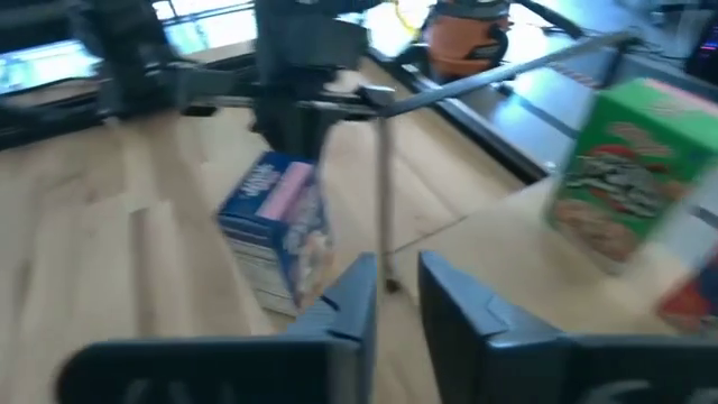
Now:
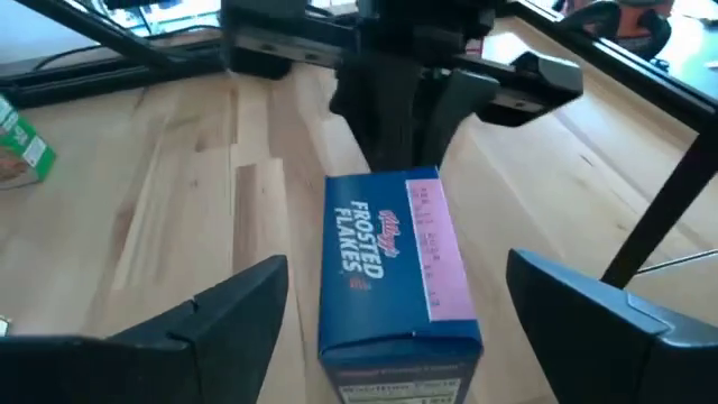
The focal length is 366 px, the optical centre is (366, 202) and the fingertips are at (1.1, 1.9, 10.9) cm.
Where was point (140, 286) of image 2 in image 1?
[51, 326]
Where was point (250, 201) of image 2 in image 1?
[146, 241]
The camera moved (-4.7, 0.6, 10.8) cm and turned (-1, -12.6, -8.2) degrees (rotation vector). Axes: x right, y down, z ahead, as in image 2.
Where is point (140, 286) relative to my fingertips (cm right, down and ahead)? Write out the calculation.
Match in image 1: (51, 326)
Lens distortion: small, but the shift is too small to rely on once the turn is undone
Depth: about 26.1 cm
Right of the camera: about -16.3 cm
Down from the camera: about 6.0 cm
Offset = (right, down, depth) - fingertips = (-16.3, 6.0, 26.1) - (1.1, 1.9, 10.9) = (-17.4, 4.1, 15.2) cm
Would closing now pinch that exact spot? no
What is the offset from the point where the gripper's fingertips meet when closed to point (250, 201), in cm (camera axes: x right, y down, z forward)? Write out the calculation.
Match in image 1: (146, 241)
Lens distortion: small
With the camera's turn undone = (146, 241) rotated by (1, 12.6, 8.2) degrees = (242, 208)
Disparity in x = 242 - 250 = -8 px, too small to triangulate
Depth: about 31.3 cm
Right of the camera = (x - centre x) * depth / focal length = (250 - 366) * 31.3 / 366 = -9.9 cm
Down from the camera = (y - centre y) * depth / focal length = (201 - 202) * 31.3 / 366 = -0.1 cm
Offset = (right, down, depth) - fingertips = (-9.9, -0.1, 31.3) - (1.1, 1.9, 10.9) = (-11.0, -2.0, 20.4) cm
Would closing now pinch that exact spot? no
